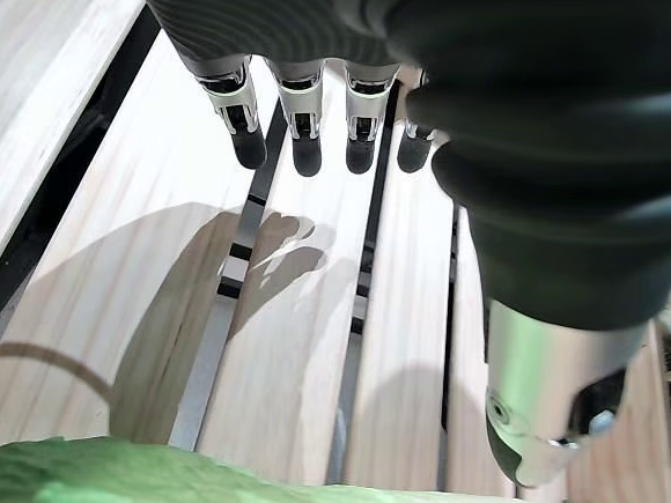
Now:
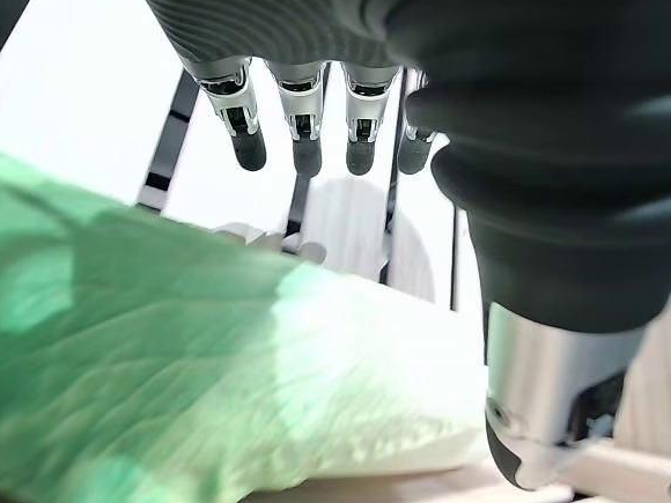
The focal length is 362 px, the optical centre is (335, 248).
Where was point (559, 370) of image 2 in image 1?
moved
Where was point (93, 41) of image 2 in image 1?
[138, 173]
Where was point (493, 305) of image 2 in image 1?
on the gripper
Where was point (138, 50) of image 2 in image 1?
[182, 177]
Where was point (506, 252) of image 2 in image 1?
on the gripper
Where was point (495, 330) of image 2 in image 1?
on the gripper
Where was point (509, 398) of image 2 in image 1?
on the gripper
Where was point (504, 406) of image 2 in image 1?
on the gripper
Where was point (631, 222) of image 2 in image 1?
on the gripper
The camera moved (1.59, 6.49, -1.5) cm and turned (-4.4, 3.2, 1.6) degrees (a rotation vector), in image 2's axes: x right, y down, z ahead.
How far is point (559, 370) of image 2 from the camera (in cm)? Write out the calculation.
Match in image 1: it moved, so can't triangulate
Depth ≈ 8.4 cm
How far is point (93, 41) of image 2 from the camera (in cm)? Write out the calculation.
Match in image 1: (138, 173)
Lens distortion: small
Without the rotation = (138, 173) rotated by (4.4, -3.2, -1.6) degrees = (104, 147)
Parallax in y = 147 - 41 = 106 px
Pixels from centre = 147 - 248 = -101 px
Depth = (focal length * move down - pixels from centre * move ahead) / parallax = (362 * 6.49 - (-101) * (-1.5)) / 106 = (2349.38 - 151.5) / 106 = 2197.88 / 106 = 20.7 cm
